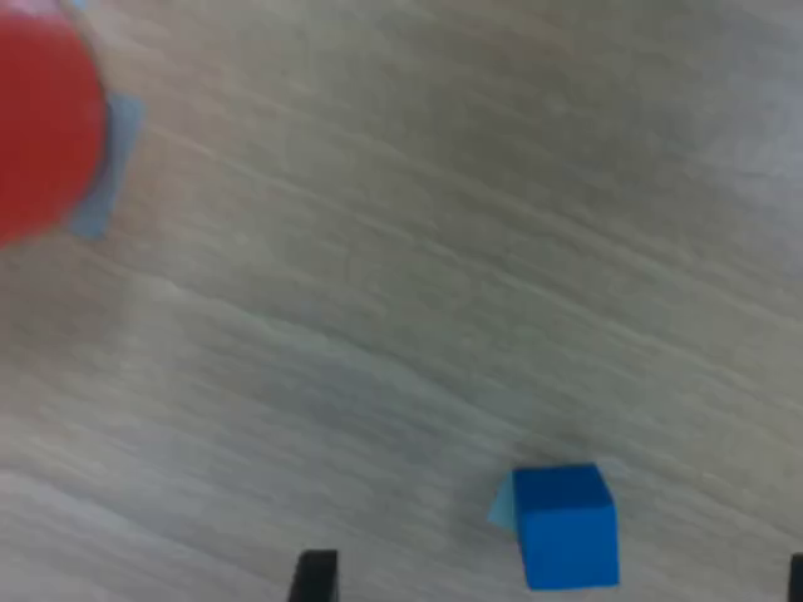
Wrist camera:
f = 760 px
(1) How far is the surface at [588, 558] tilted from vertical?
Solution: 89 deg.
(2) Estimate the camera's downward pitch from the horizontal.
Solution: 76 deg.
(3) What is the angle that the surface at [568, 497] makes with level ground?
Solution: 86 deg.
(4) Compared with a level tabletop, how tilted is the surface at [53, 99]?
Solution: 83 deg.
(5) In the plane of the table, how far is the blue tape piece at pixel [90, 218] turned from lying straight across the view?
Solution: 67 deg.
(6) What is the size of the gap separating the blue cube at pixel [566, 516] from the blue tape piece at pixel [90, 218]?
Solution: 141 mm.
